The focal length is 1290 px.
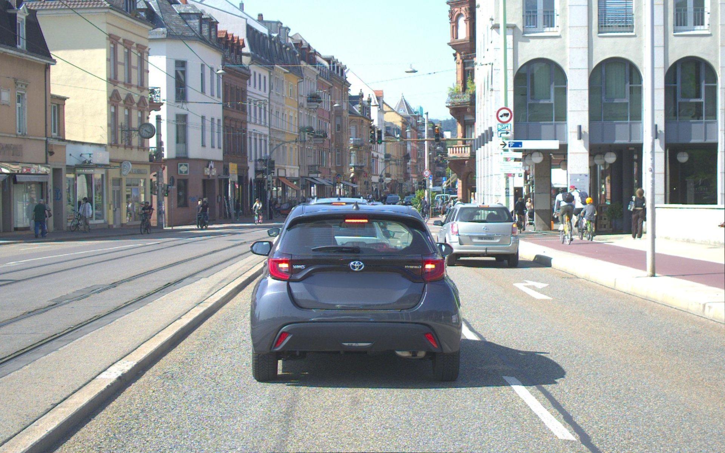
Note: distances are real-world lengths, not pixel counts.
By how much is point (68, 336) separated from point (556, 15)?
43792 mm

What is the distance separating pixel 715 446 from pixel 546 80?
1667 inches

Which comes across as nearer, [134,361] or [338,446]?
[338,446]

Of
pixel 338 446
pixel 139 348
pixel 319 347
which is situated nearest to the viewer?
pixel 338 446

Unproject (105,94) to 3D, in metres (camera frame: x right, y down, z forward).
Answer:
(-14.00, -6.94, 71.17)

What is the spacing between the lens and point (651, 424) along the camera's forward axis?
8931 mm

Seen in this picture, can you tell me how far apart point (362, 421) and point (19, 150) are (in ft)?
167

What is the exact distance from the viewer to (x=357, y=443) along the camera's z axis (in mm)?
8121

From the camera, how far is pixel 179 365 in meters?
11.7

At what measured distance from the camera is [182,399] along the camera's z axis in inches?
387

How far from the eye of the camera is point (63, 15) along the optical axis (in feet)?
233

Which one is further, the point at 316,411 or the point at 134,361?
the point at 134,361

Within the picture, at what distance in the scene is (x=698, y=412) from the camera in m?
9.42

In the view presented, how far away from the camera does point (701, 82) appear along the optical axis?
162 feet

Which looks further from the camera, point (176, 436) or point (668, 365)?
point (668, 365)

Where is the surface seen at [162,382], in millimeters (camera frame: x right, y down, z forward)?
(-1633, 1321, 10709)

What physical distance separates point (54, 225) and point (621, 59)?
25.0 meters

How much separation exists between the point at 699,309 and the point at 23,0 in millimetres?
46802

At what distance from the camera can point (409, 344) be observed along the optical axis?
10.3 m

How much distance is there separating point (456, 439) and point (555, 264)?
74.5 ft

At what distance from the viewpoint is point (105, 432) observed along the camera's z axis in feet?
27.3

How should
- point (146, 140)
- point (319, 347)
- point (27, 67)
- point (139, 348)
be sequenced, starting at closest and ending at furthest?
point (319, 347)
point (139, 348)
point (27, 67)
point (146, 140)

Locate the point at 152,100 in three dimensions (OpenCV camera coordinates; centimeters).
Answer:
(-1234, -719, 7690)
